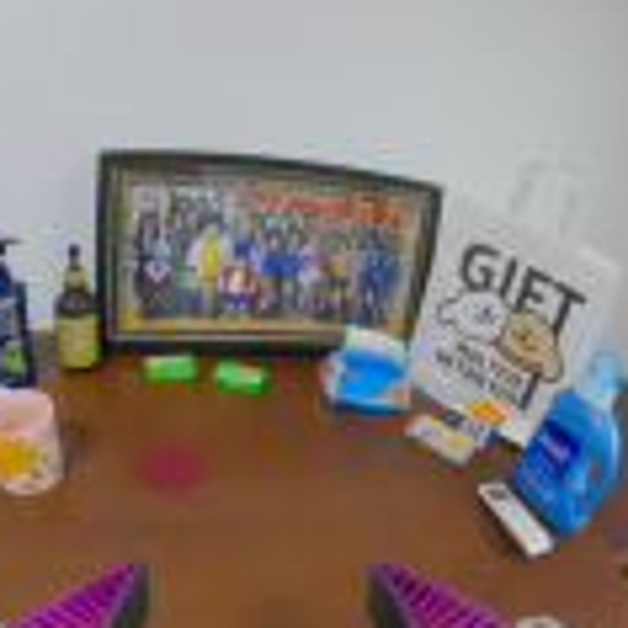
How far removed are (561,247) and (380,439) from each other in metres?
0.407

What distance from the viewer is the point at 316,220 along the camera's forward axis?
0.826 m

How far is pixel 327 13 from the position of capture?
719mm

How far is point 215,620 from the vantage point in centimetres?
36.4

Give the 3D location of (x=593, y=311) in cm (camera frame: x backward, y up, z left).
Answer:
(-60.7, 2.2, -42.1)

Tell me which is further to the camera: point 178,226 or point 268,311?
point 268,311

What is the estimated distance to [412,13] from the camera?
749mm

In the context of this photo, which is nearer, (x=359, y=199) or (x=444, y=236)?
(x=444, y=236)

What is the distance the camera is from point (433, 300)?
31.27 inches

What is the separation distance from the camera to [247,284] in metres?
0.818

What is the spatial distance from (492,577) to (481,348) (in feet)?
1.262

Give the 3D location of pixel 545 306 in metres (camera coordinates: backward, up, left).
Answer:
(-0.659, 0.025, -0.360)

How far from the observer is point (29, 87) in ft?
2.057

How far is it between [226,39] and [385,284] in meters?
0.545

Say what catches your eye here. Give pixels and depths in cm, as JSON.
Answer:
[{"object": "worktop", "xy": [226, 545], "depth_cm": 45.1}, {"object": "white bag", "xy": [518, 316], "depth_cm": 69.2}, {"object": "cup", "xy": [23, 444], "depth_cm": 42.3}]

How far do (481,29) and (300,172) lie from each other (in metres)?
0.533

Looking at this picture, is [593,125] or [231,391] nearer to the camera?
[231,391]

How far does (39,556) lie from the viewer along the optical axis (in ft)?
1.249
